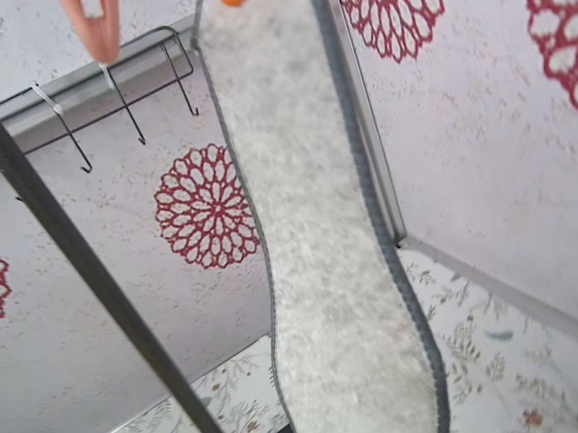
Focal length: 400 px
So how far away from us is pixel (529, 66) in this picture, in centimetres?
approximately 34.1 centimetres

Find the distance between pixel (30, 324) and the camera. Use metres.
approximately 0.529 metres

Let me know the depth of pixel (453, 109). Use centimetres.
approximately 44.1 centimetres

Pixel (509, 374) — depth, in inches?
approximately 14.0 inches

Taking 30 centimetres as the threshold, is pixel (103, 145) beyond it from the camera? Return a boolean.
true

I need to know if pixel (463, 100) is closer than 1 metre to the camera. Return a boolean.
true

